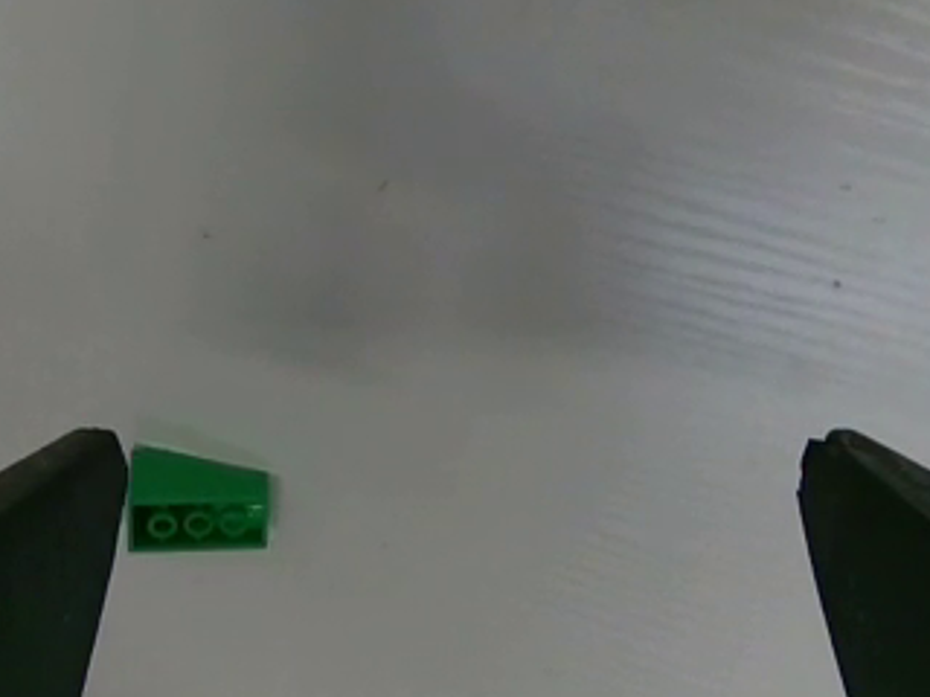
Seen from the wrist camera, the smaller green lego at (190, 503) is offset from the fingertips by 6.3 centimetres to the left.
Ignoring sideways offset, the smaller green lego at (190, 503) is ahead of the fingertips along the tool axis by 5.4 centimetres.
